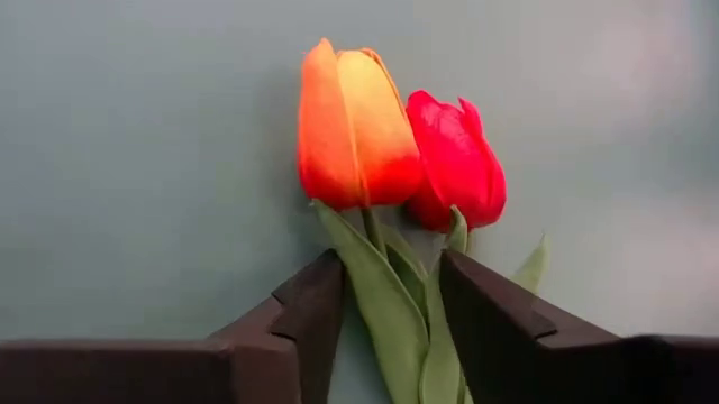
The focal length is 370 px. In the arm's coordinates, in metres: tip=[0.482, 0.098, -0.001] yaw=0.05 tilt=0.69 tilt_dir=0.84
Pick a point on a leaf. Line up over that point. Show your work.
Leaf: at (455, 229)
Where the gripper would land: (395, 268)
Offset right in the image ≈ 0.010 m
Offset up in the image ≈ 0.012 m
Image right, in the arm's axes = (cos(yaw), sin(yaw)) = (cos(0.05), sin(0.05)) = (0.999, 0.050)
Image up, in the arm's axes = (-sin(yaw), cos(yaw)) = (-0.050, 0.999)
Move = offset right * image right + offset up * image up = 0.010 * (0.999, 0.050) + 0.012 * (-0.050, 0.999) = (0.009, 0.012) m
New position = tip + move = (0.482, 0.098) + (0.009, 0.012) = (0.491, 0.110) m
Distance to move = sqrt(0.009^2 + 0.012^2) = 0.015 m
Lined up before the move (within 0.02 m)? 0.015 < 0.02, so yes
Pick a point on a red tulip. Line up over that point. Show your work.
Red tulip: at (455, 163)
Where the gripper would land: (395, 268)
Offset right in the image ≈ 0.007 m
Offset up in the image ≈ 0.030 m
Image right, in the arm's axes = (cos(yaw), sin(yaw)) = (cos(0.05), sin(0.05)) = (0.999, 0.050)
Image up, in the arm's axes = (-sin(yaw), cos(yaw)) = (-0.050, 0.999)
Move = offset right * image right + offset up * image up = 0.007 * (0.999, 0.050) + 0.030 * (-0.050, 0.999) = (0.005, 0.030) m
New position = tip + move = (0.482, 0.098) + (0.005, 0.030) = (0.487, 0.128) m
Distance to move = sqrt(0.005^2 + 0.030^2) = 0.030 m
Lined up before the move (within 0.02 m)? 0.030 >= 0.02, so no
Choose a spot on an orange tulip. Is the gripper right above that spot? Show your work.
Orange tulip: at (349, 124)
Where the gripper would land: (395, 268)
Offset right in the image ≈ -0.024 m
Offset up in the image ≈ 0.035 m
Image right, in the arm's axes = (cos(yaw), sin(yaw)) = (cos(0.05), sin(0.05)) = (0.999, 0.050)
Image up, in the arm's axes = (-sin(yaw), cos(yaw)) = (-0.050, 0.999)
Move = offset right * image right + offset up * image up = -0.024 * (0.999, 0.050) + 0.035 * (-0.050, 0.999) = (-0.026, 0.034) m
New position = tip + move = (0.482, 0.098) + (-0.026, 0.034) = (0.456, 0.132) m
Distance to move = sqrt((-0.026)^2 + 0.034^2) = 0.043 m
Lined up (within 0.02 m)? 0.043 >= 0.02, so no
